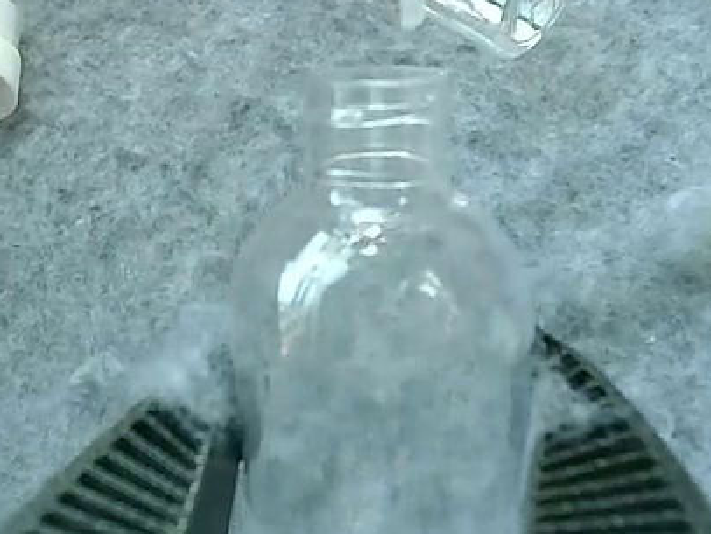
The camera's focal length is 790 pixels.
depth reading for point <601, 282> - 19.5 centimeters
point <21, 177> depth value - 22.0 centimeters
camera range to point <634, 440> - 9.5 centimeters
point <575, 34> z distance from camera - 23.5 centimeters
